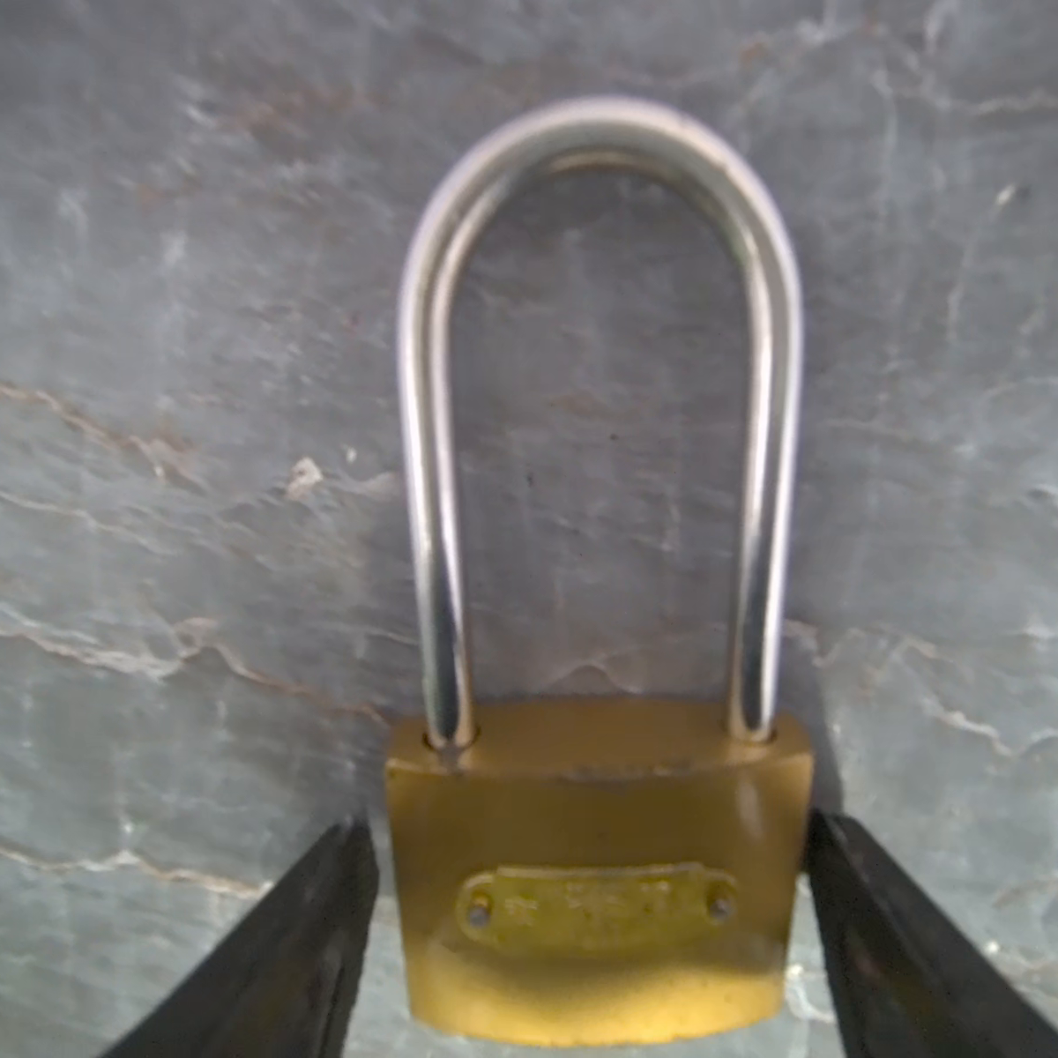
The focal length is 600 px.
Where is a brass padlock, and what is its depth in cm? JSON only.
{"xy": [600, 824], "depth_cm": 8.0}
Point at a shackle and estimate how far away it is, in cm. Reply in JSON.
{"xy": [600, 130], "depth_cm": 6.8}
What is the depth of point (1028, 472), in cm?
7.9
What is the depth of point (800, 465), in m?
0.08
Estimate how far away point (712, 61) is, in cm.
6.7
